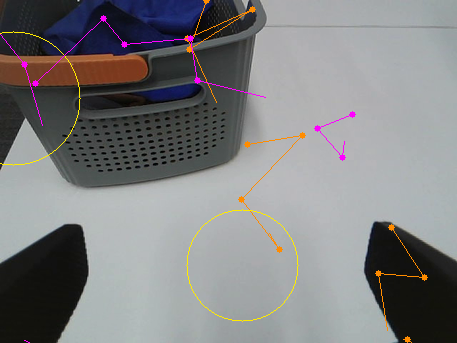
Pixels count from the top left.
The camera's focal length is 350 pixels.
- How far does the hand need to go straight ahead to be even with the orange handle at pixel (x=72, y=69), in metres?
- 0.196 m
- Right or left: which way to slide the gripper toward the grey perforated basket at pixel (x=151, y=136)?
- left
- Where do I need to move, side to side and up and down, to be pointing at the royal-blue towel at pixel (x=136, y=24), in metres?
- 0.108 m to the left, then 0.068 m up
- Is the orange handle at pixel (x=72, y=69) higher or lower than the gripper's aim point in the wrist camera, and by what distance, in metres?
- 0.035 m up
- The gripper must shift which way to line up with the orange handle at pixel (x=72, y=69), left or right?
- left
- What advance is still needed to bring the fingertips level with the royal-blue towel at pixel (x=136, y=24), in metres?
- 0.373 m
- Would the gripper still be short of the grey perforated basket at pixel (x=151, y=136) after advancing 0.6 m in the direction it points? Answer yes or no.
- no
